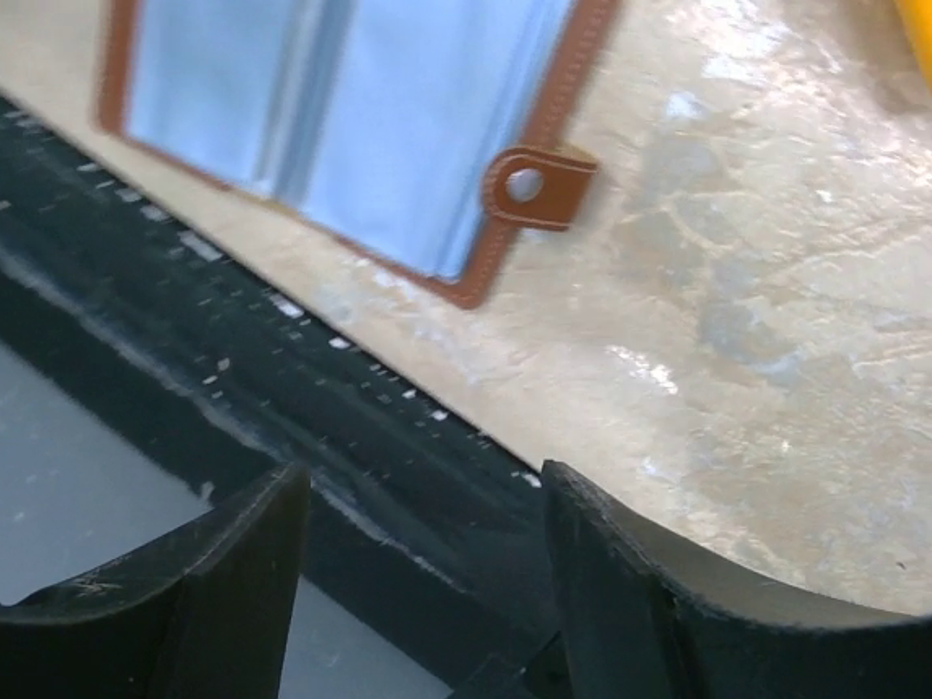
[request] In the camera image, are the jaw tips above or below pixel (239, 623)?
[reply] Above
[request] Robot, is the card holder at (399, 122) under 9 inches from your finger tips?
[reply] Yep
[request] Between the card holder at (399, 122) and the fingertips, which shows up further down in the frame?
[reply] The fingertips
